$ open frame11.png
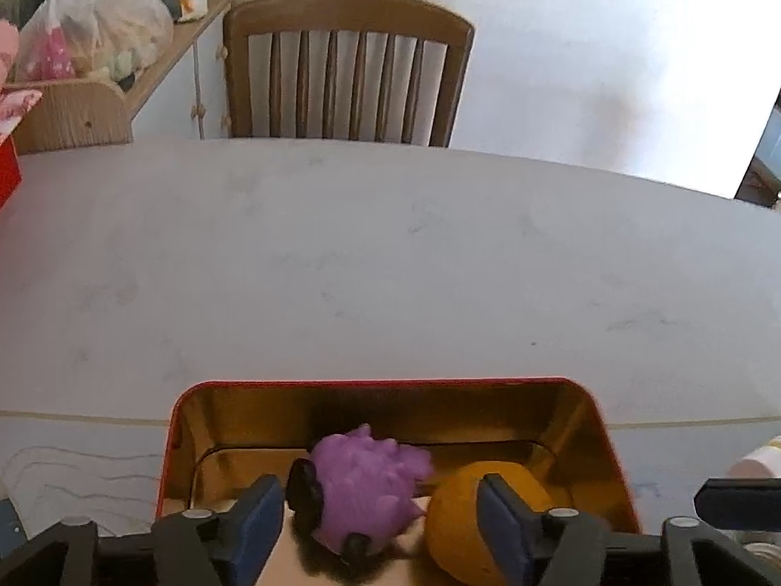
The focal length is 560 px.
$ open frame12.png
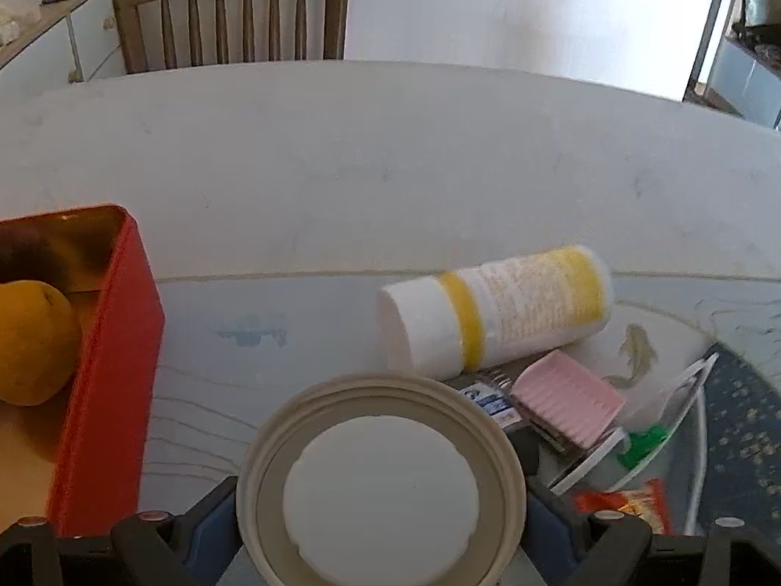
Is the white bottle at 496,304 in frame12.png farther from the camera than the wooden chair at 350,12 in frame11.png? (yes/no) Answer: No
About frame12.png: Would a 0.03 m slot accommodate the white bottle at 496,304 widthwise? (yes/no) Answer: No
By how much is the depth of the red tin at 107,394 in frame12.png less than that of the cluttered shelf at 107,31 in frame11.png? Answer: 0.296 m
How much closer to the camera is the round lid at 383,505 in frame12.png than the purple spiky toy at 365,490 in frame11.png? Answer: 0.071 m
